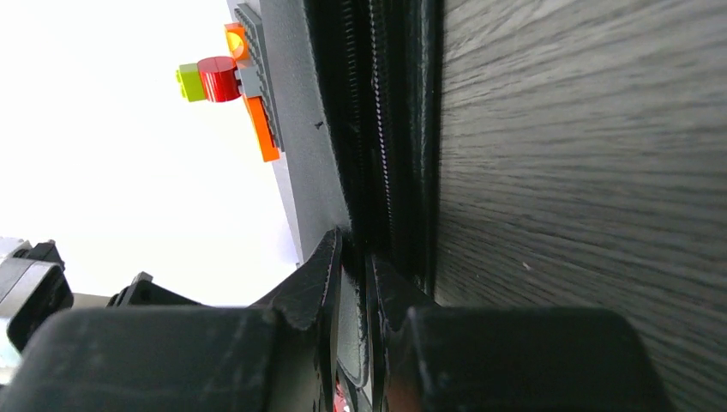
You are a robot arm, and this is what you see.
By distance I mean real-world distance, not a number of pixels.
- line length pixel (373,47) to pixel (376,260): 6 centimetres
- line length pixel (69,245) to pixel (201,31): 45 centimetres
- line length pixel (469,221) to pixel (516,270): 2 centimetres
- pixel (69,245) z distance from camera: 66 centimetres
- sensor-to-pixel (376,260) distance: 12 centimetres
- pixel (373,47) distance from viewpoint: 10 centimetres
